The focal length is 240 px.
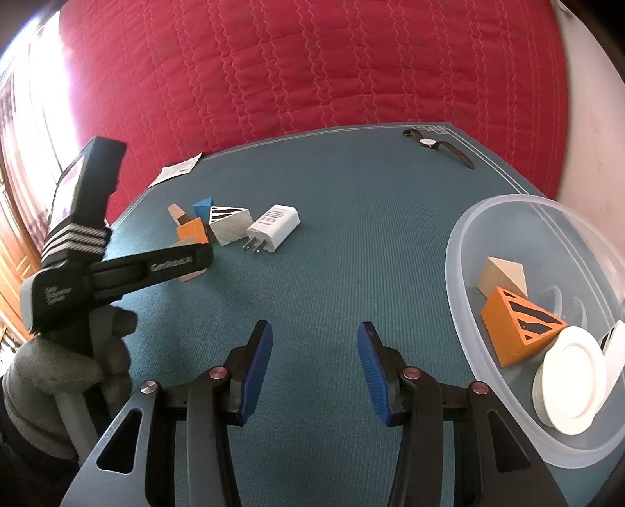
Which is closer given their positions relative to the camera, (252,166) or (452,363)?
(452,363)

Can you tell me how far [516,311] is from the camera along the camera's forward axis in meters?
0.095

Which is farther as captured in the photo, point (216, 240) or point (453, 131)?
point (453, 131)

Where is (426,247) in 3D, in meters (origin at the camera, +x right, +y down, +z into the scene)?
(0.093, -0.014, 0.184)

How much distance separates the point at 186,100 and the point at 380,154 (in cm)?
51.3

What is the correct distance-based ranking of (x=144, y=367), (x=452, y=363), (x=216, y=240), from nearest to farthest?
(x=452, y=363)
(x=144, y=367)
(x=216, y=240)

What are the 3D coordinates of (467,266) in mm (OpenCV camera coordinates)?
(101, 2, 136)

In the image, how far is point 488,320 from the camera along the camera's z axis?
0.121m

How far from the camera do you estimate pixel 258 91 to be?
450mm

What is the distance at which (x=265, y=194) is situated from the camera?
307mm

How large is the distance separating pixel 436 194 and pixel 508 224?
95 mm

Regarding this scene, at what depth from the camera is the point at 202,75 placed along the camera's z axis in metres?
0.409

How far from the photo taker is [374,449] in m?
0.092

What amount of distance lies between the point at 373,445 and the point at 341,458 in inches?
0.68

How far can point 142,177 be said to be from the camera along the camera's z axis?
0.593 meters

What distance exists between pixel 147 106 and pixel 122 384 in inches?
28.39

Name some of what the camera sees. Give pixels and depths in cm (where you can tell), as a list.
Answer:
- pale block (502, 275): 11.6 cm
- wristwatch (427, 142): 34.0 cm
- orange striped wedge (520, 328)

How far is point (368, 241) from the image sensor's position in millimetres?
204
